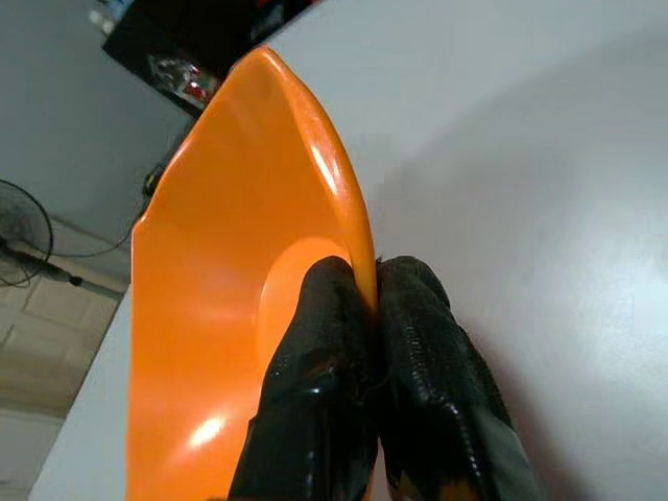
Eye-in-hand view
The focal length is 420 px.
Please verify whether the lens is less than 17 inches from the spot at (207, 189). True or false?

True

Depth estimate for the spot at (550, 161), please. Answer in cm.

Roughly 16.6 centimetres

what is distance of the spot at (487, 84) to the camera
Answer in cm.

Roughly 20.9 centimetres

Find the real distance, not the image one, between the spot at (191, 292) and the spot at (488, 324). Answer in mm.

Roughly 142 millimetres

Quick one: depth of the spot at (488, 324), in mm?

Roughly 156 millimetres

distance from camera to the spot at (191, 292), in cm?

Roughly 21.5 centimetres

